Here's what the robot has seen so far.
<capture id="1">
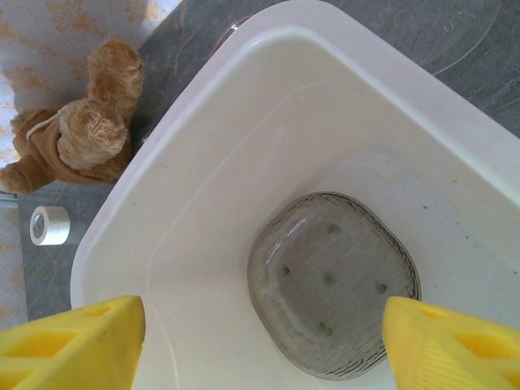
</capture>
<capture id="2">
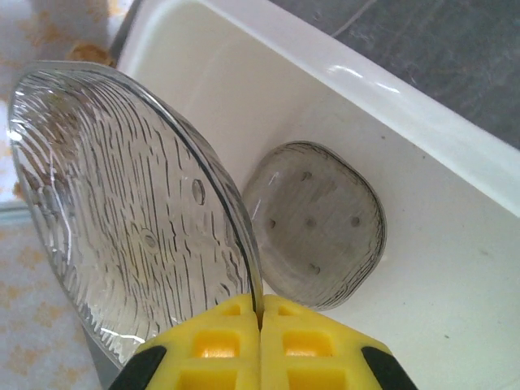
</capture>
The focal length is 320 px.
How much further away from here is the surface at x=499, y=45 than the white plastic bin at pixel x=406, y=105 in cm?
Around 12.3 cm deeper.
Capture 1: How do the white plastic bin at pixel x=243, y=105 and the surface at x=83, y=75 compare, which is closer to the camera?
The white plastic bin at pixel x=243, y=105 is nearer.
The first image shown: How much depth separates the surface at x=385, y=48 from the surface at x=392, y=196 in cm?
15.9 cm more distance.
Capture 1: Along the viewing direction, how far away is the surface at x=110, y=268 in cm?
Estimated at 21.2 cm.
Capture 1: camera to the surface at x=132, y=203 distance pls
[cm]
It's about 19.1 cm away.
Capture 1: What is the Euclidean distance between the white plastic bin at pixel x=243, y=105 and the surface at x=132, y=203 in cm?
Looks like 8.9 cm.
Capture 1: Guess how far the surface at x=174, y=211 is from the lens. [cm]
Estimated at 21.9 cm.
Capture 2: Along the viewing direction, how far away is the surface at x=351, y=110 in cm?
28.3 cm or so.
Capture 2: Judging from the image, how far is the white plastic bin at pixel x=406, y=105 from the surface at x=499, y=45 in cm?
About 18.9 cm, straight-line.
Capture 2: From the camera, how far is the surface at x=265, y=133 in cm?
The surface at x=265, y=133 sits about 30.0 cm away.
